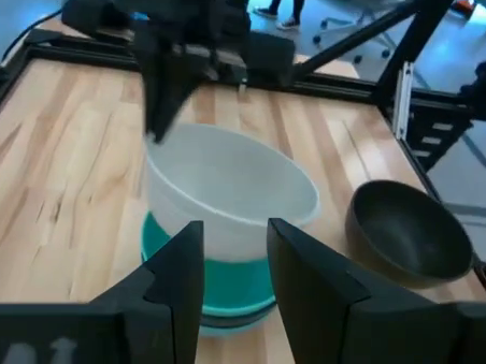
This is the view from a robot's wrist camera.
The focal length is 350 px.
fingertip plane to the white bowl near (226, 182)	0.221 m
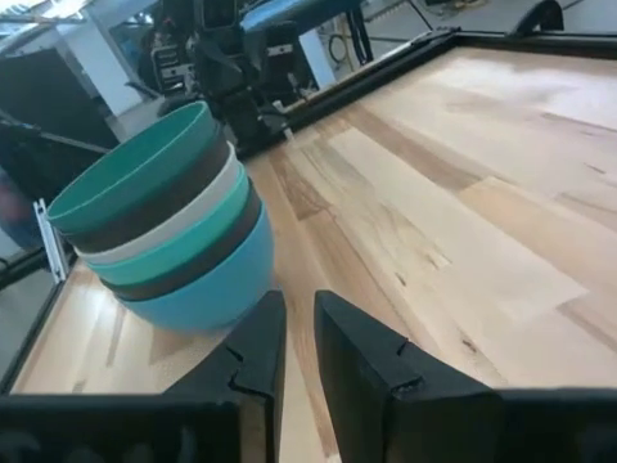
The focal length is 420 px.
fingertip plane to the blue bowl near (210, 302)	0.177 m
